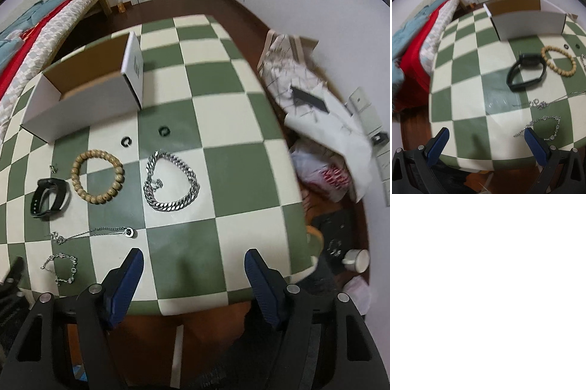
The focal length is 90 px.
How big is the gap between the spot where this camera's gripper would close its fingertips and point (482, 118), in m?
0.026

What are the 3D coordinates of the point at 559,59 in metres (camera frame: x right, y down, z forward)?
(0.140, -0.075, 0.129)

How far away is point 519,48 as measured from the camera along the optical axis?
0.530ft

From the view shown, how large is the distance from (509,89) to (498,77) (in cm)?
3.1

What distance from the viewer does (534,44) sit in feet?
0.501

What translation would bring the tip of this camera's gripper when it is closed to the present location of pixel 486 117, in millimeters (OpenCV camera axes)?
(-1, -7, 23)

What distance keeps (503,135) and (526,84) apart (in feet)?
0.284

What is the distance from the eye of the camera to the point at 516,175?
426mm

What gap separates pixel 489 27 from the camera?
20.7 cm

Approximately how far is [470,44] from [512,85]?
6.53 inches

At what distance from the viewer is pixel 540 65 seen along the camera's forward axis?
14.0 cm

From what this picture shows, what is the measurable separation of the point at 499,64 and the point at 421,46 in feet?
1.263

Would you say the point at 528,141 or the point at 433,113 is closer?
the point at 528,141

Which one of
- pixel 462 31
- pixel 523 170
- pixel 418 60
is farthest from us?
pixel 523 170

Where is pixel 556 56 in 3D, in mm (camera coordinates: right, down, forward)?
(136, -82, 132)

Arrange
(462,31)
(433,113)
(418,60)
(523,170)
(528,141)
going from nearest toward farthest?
(528,141)
(433,113)
(462,31)
(418,60)
(523,170)

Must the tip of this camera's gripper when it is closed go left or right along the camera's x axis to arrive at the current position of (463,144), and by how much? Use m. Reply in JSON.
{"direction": "left", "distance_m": 0.044}

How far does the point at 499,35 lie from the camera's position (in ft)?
0.537

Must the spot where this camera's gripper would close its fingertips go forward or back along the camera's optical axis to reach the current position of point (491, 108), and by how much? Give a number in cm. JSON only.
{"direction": "forward", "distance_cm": 2.3}

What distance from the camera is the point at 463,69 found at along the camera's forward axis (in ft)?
0.636

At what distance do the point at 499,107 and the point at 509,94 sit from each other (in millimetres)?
26

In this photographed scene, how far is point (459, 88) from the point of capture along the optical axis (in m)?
0.184

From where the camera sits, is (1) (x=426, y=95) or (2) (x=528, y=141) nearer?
(2) (x=528, y=141)

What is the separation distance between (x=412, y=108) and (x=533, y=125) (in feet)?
4.597

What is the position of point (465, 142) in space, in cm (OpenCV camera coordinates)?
(-4.5, 8.5, 15.2)

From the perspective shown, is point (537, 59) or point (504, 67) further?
point (504, 67)

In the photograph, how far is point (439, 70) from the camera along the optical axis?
0.224m
